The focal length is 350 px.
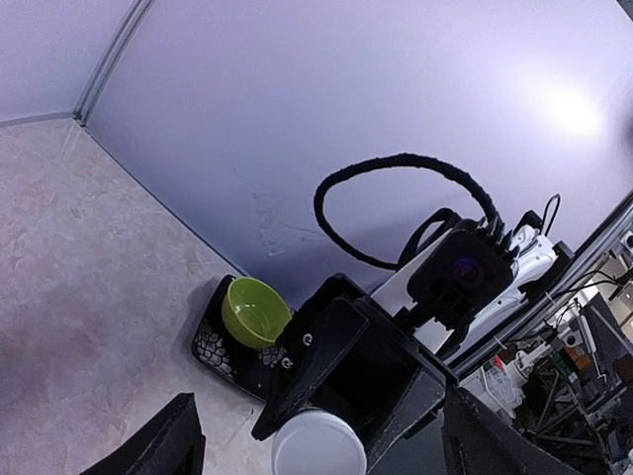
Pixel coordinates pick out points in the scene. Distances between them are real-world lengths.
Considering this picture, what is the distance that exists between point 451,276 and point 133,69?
2.366ft

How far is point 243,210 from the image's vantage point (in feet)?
2.21

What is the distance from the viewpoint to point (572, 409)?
2.51 m

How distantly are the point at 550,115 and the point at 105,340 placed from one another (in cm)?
77.7

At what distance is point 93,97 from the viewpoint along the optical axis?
617mm

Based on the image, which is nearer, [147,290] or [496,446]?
[496,446]

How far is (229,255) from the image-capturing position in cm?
71.0

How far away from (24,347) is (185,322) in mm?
225

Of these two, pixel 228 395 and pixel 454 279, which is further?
pixel 228 395

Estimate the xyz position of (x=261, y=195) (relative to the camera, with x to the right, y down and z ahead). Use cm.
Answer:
(-10.7, -8.1, 65.6)

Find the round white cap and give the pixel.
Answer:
(318, 448)

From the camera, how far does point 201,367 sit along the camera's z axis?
408 millimetres

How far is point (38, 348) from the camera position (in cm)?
26.2

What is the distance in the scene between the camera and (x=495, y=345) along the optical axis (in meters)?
0.67

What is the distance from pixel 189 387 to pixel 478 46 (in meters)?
0.69

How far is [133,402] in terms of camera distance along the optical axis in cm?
30.5

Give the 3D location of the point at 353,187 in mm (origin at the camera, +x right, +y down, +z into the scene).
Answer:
(65, -91, 626)

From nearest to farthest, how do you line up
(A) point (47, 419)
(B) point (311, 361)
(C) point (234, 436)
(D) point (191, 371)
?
(B) point (311, 361), (A) point (47, 419), (C) point (234, 436), (D) point (191, 371)
